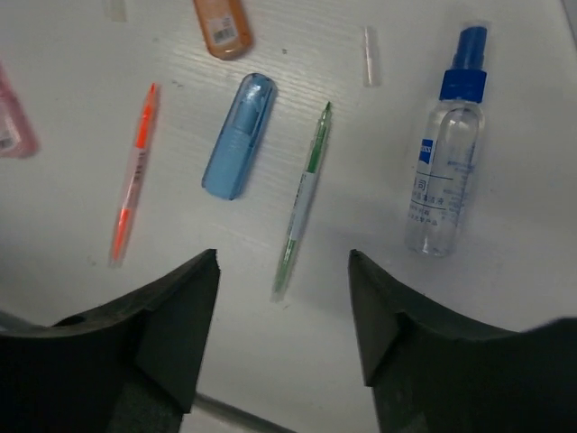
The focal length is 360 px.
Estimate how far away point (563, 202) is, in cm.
21.6
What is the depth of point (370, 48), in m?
0.21
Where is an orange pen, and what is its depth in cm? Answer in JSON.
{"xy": [139, 153], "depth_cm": 25.3}
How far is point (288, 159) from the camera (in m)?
0.24
